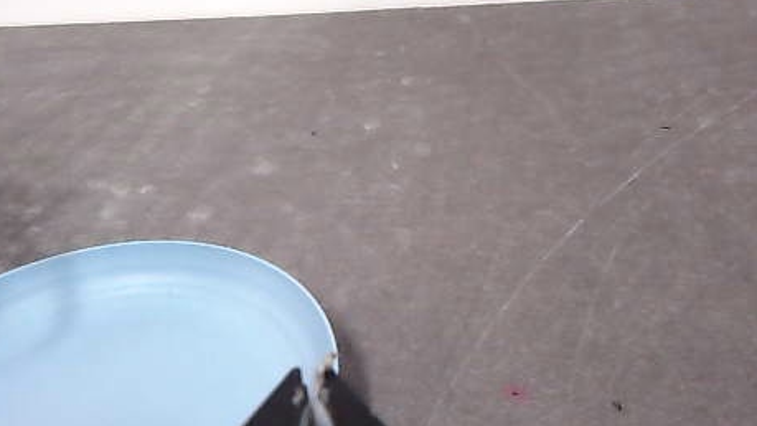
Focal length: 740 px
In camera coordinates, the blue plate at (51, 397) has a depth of 0.314 metres.
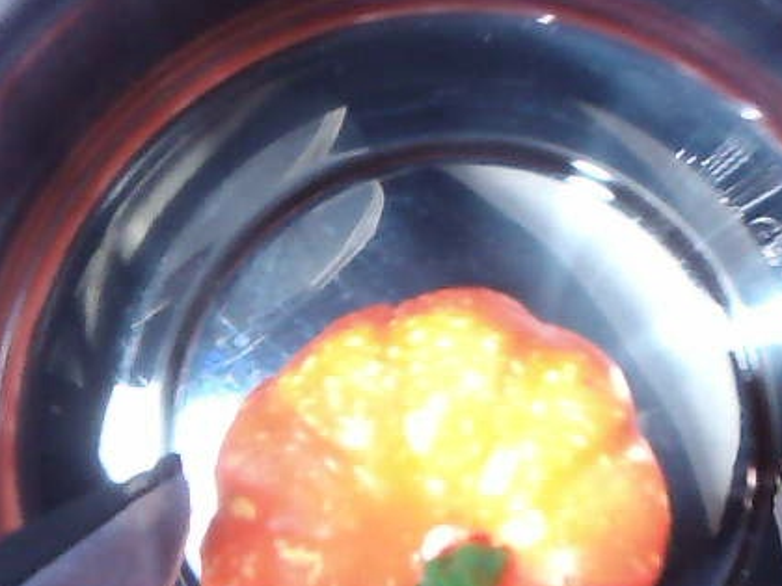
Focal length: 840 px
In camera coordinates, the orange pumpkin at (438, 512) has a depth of 0.111 metres.
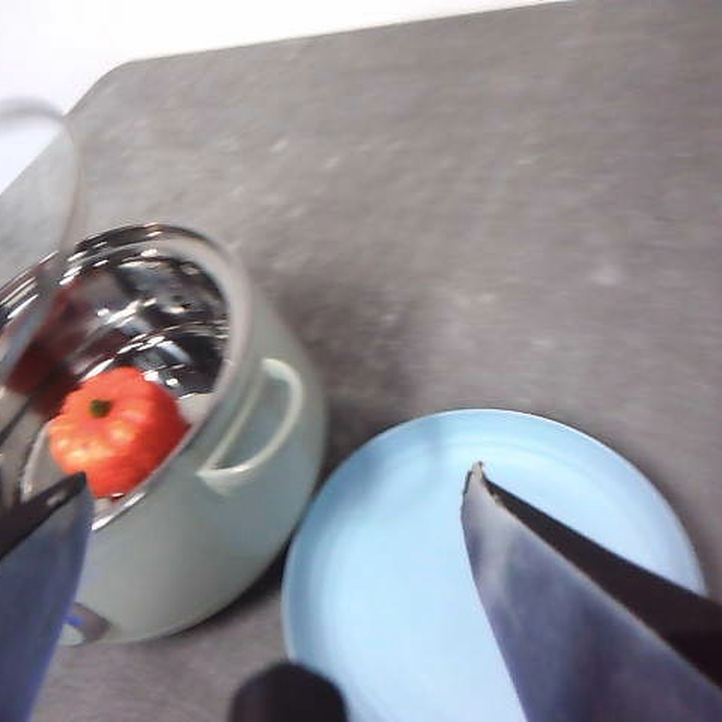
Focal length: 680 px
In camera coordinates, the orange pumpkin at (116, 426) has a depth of 0.388 metres.
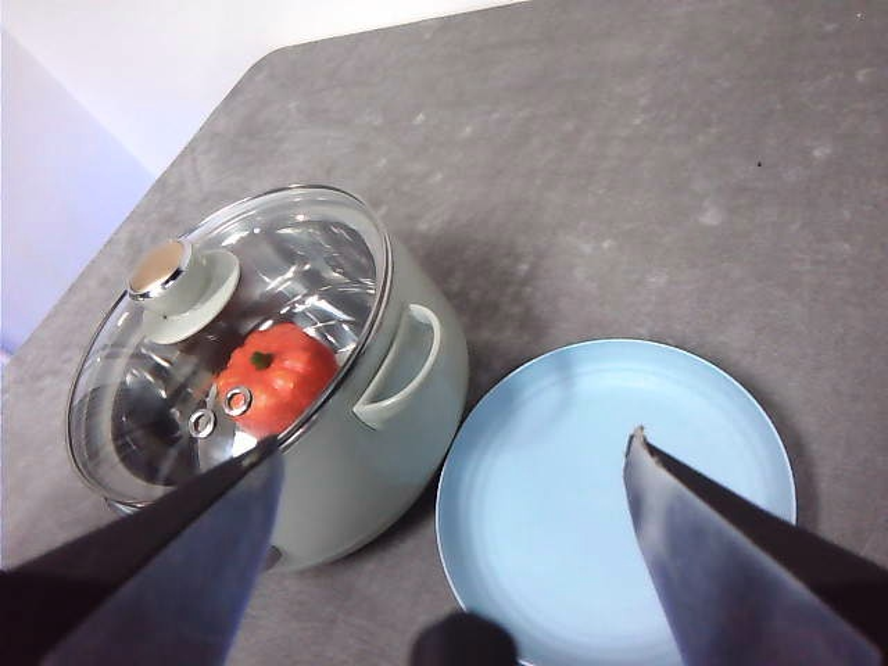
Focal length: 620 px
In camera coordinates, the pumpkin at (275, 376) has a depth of 0.396 metres.
